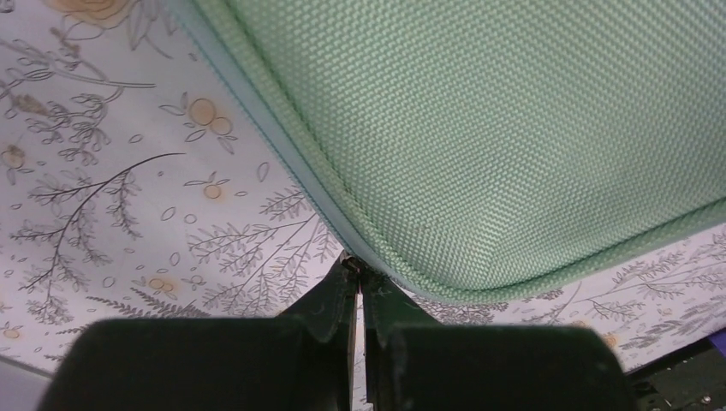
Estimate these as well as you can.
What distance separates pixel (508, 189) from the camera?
9.9 centimeters

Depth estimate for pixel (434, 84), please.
8.9 centimeters

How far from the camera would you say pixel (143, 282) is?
22.0 centimeters

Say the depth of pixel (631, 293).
26.9 centimeters

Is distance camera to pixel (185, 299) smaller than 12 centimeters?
nope

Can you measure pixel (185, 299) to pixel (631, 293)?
31.3 centimeters

